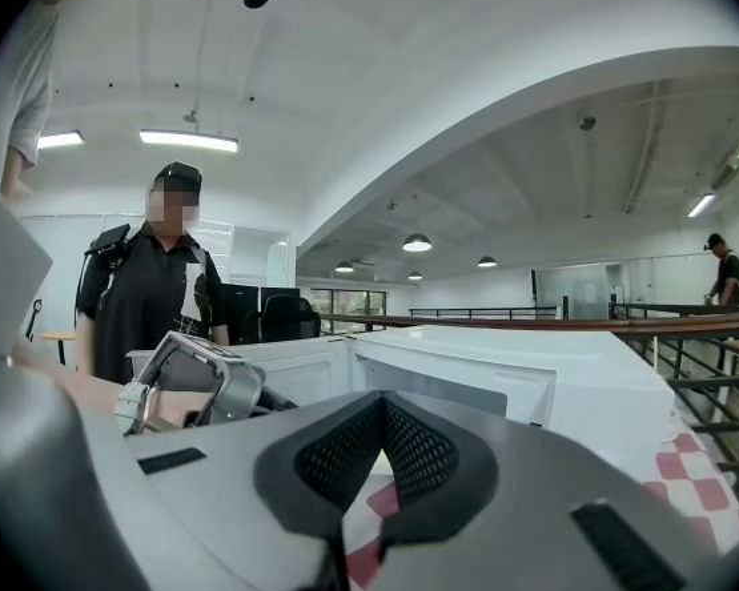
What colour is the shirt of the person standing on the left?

The shirt is black.

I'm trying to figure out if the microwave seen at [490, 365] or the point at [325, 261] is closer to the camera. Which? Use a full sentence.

Between the microwave seen at [490, 365] and the point at [325, 261], the lens is nearest to the microwave seen at [490, 365].

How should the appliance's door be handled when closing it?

Check that nothing is in the way, then push it gently near the edge away from the hinge until it shuts.

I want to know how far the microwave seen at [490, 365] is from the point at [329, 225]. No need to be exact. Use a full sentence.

From the microwave seen at [490, 365] to the point at [329, 225] it is 2.6 m.

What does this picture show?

A gripper's dark jaws point towards a white, box-like appliance with its door open, in a bright room where a person in a cap and dark shirt stands on the left and another is far off on the right.

